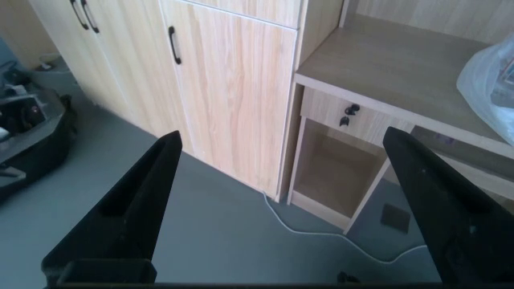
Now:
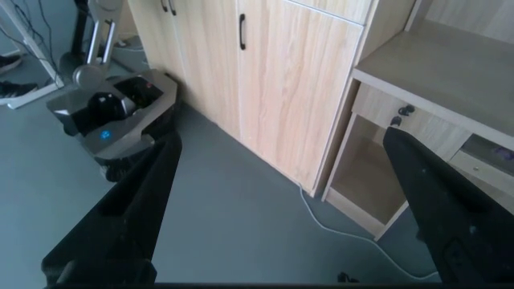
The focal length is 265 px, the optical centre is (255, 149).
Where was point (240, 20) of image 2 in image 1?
[170, 33]
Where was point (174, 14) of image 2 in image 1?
[97, 32]
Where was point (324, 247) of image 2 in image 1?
[297, 252]
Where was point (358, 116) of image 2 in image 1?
[308, 119]
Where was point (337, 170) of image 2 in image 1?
[297, 173]
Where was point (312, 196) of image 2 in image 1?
[276, 201]
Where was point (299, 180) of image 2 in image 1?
[262, 187]
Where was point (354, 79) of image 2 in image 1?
[297, 84]
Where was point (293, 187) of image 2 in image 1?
[256, 195]
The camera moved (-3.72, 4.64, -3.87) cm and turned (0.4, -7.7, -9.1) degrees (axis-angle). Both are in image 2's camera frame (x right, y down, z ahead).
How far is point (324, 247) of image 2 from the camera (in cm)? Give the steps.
In image 1: (297, 252)
Lens distortion: small
With the camera's turn undone = (297, 252) rotated by (-0.4, 7.7, 9.1) degrees = (317, 265)
Shift in y = 265 - 247 = 18 px
Pixels from centre = 265 - 149 = 116 px
Depth = (focal length × move down - pixels from centre × move ahead) / shift = (265 × 4.64 - 116 × (-3.87)) / 18 = (1229.6 - (-448.92)) / 18 = 1678.52 / 18 = 93.3 cm
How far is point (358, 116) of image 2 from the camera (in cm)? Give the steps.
In image 1: (308, 119)
Lens distortion: small
With the camera's turn undone = (308, 119) rotated by (-0.4, 7.7, 9.1) degrees = (350, 132)
Shift in y = 132 - 116 = 16 px
Pixels from centre = 132 - 149 = -17 px
Depth = (focal length × move down - pixels from centre × move ahead) / shift = (265 × 4.64 - (-17) × (-3.87)) / 16 = (1229.6 - 65.79) / 16 = 1163.81 / 16 = 72.7 cm
